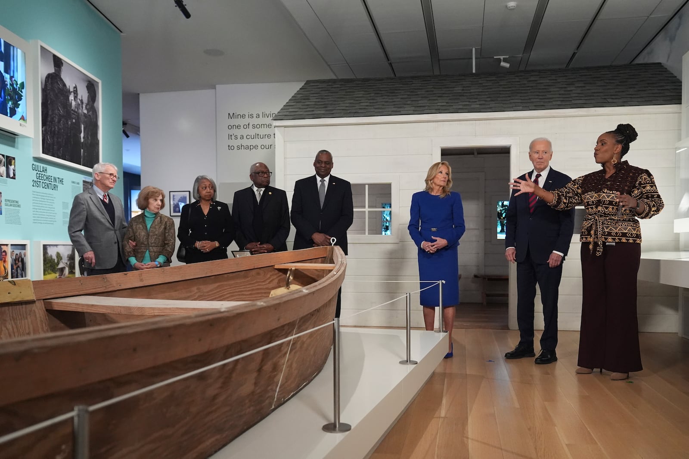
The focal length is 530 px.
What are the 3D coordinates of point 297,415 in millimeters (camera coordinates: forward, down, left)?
(1825, 640, 162)

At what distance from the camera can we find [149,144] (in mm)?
8852

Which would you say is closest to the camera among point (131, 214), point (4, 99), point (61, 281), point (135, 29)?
point (61, 281)

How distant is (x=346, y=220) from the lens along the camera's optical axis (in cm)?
487

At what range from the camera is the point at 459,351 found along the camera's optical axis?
470 cm

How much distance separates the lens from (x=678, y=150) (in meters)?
5.69

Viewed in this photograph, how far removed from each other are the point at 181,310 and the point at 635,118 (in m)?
5.69

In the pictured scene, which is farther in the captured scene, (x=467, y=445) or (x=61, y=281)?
(x=467, y=445)

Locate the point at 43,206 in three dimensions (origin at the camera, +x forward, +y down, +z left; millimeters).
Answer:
(4973, -218, 2819)

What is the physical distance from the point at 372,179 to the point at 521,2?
2.46 meters

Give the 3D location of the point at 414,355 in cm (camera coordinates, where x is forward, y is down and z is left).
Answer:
(302, 72, -40)

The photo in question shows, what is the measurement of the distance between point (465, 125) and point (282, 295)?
503 centimetres

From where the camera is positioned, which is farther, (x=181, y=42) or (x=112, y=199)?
(x=181, y=42)

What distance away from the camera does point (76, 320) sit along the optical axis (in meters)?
2.17

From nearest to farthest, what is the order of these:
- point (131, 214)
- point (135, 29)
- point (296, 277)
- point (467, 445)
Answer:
point (467, 445)
point (296, 277)
point (135, 29)
point (131, 214)

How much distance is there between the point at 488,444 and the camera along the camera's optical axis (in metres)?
2.48

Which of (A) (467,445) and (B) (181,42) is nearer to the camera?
(A) (467,445)

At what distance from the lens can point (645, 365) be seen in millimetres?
4164

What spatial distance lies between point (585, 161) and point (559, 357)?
257cm

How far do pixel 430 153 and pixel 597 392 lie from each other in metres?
3.58

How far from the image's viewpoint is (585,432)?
2652 mm

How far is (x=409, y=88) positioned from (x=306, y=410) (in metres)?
5.48

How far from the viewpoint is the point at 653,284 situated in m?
5.82
